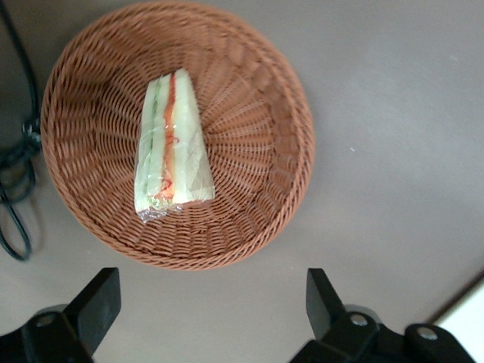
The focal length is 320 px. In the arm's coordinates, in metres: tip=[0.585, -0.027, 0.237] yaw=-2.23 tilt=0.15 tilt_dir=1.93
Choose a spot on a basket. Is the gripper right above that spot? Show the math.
Basket: at (278, 133)
Spot straight below the gripper: (242, 160)
Error right in the image ≈ 0.042 m
Error up in the image ≈ 0.032 m
Image right, in the arm's axes = (cos(yaw), sin(yaw)) = (cos(-2.23), sin(-2.23)) = (-0.612, -0.790)
Image up, in the arm's axes = (-sin(yaw), cos(yaw)) = (0.790, -0.612)
Move = error right · image right + error up · image up = 0.042 · (-0.612, -0.790) + 0.032 · (0.790, -0.612) = (0.000, -0.053) m
New position = tip + move = (0.585, -0.027) + (0.000, -0.053) = (0.585, -0.080) m
Length of the move = √(0.000² + (-0.053)²) = 0.053 m
Lined up (within 0.02 m)? 0.053 ≥ 0.02, so no
